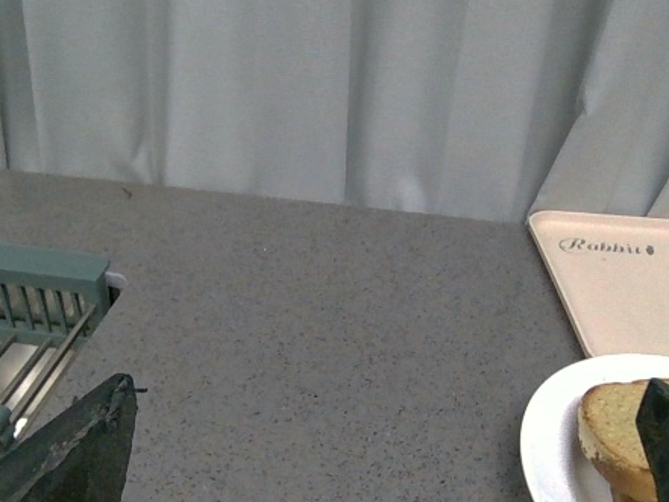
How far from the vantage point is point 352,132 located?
0.65 m

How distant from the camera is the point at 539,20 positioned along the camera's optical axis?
0.57 m

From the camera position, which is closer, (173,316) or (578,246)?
(173,316)

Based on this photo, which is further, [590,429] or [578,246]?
[578,246]

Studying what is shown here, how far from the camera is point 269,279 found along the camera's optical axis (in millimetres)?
551

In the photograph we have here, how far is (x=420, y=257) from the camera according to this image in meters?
0.61

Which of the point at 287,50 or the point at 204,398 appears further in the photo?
the point at 287,50

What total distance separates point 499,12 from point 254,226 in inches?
12.34

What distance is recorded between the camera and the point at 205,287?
1.755ft

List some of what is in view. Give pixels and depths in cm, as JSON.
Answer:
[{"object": "plate", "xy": [554, 443], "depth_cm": 36.5}]

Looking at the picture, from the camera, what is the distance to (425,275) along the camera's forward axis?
0.58 m

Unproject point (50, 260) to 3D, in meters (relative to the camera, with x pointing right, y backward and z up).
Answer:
(-0.261, -0.552, -0.009)

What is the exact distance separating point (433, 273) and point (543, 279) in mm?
108

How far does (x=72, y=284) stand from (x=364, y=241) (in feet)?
0.93

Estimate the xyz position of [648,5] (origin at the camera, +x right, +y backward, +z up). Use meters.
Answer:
(0.278, -0.548, 0.217)

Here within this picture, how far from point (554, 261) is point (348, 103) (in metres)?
0.26

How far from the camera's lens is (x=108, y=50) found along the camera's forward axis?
63.7 centimetres

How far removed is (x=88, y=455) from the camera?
0.08m
